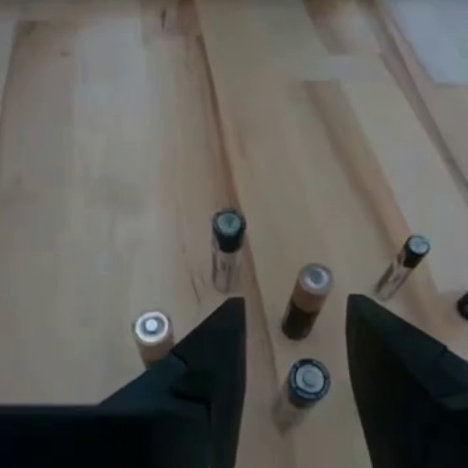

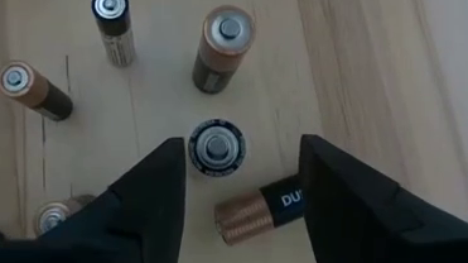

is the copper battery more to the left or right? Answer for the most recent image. left
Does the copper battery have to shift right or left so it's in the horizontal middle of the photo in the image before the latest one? right
